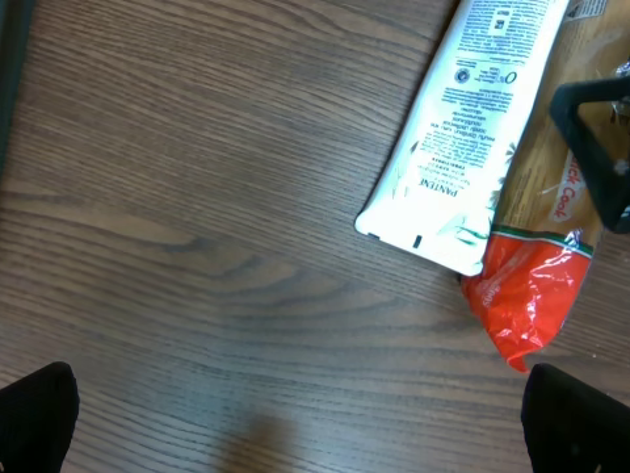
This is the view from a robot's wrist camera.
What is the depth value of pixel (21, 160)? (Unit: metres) 0.263
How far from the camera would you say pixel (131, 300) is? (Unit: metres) 0.270
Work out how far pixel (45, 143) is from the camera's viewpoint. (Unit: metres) 0.262
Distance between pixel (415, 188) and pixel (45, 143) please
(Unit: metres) 0.232
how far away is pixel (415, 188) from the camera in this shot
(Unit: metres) 0.249
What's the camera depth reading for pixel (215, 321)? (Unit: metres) 0.272
